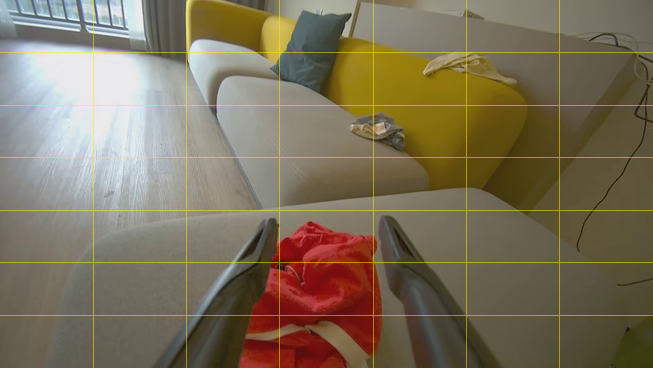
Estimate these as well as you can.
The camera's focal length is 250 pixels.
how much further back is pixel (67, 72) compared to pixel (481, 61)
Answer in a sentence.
From the viewpoint, pixel (67, 72) is farther than pixel (481, 61) by approximately 30.5 inches.

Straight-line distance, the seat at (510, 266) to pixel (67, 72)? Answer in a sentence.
The seat at (510, 266) and pixel (67, 72) sit about 105.3 inches from each other.

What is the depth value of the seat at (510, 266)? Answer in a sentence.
The camera sees the seat at (510, 266) at a depth of 19.8 inches.

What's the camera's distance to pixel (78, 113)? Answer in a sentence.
Seen from the camera, pixel (78, 113) lies at a depth of 51.1 inches.

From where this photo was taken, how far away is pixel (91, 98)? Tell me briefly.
The depth at pixel (91, 98) is 57.7 inches.

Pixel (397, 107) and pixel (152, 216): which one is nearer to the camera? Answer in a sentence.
When pixel (397, 107) and pixel (152, 216) are compared by distance to the camera, the closer is pixel (152, 216).

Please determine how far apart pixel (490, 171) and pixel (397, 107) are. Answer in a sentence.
In the real scene, pixel (490, 171) and pixel (397, 107) are separated by 17.1 inches, point to point.

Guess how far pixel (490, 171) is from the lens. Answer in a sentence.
Relative to the camera, pixel (490, 171) sits at a depth of 37.3 inches.

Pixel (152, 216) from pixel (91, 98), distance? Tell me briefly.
Pixel (152, 216) and pixel (91, 98) sit about 47.0 inches from each other.

